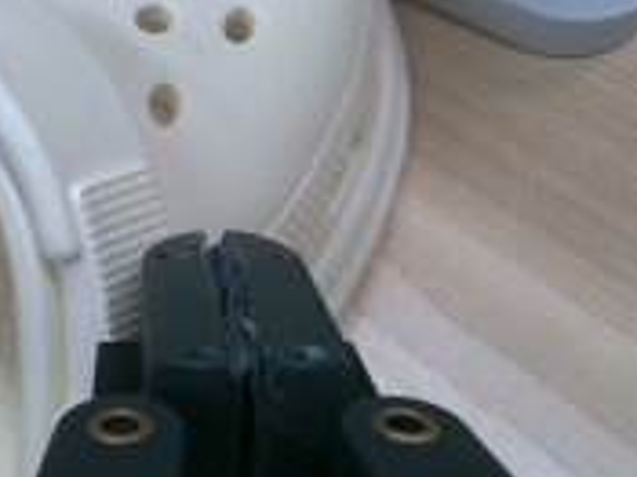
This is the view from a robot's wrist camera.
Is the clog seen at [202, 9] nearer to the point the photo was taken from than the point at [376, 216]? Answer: Yes
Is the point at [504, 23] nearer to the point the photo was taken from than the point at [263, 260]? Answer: No
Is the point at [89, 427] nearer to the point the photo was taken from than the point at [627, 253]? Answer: Yes
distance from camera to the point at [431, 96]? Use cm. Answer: 21.0 centimeters
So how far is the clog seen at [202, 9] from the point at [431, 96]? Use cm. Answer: 8.5 centimeters
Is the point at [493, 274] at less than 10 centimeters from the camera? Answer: No
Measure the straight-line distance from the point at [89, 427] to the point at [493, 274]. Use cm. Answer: 13.4 centimeters
